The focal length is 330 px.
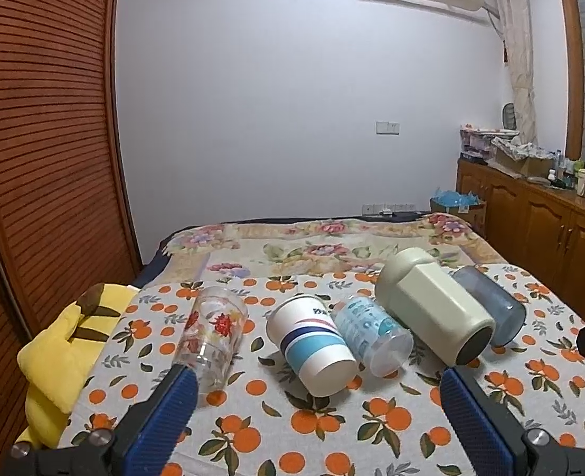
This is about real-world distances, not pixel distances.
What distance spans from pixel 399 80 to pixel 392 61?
0.501 ft

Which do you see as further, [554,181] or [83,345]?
[554,181]

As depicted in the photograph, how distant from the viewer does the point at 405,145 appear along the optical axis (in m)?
2.180

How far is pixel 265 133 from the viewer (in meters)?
2.096

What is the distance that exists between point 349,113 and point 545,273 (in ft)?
5.190

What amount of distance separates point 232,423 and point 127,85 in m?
2.318

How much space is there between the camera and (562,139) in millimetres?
1483

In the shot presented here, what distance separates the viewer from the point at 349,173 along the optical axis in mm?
2236

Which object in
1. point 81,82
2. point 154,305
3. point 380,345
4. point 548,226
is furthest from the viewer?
point 548,226

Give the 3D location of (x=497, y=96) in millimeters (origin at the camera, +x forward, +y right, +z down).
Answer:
(2027, 1570, -1188)

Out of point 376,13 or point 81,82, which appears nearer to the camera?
point 81,82

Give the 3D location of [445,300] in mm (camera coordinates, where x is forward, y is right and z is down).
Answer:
(298, 155, 60)

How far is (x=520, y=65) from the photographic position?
5.256 ft

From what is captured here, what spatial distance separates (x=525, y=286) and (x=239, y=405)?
0.479 m

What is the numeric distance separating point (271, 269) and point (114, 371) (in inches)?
32.14

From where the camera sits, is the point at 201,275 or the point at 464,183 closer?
the point at 201,275

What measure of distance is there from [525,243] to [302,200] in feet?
4.906

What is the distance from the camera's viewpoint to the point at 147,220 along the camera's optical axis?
2251 mm

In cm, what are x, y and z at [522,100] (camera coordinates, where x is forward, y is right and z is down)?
(167.9, 153.7, -101.9)

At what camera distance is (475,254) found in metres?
1.133

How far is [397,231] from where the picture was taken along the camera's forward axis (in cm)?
140.1

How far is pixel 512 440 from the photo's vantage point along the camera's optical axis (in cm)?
5.5

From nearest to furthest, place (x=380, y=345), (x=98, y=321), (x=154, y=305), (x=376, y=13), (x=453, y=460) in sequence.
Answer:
1. (x=453, y=460)
2. (x=380, y=345)
3. (x=154, y=305)
4. (x=98, y=321)
5. (x=376, y=13)
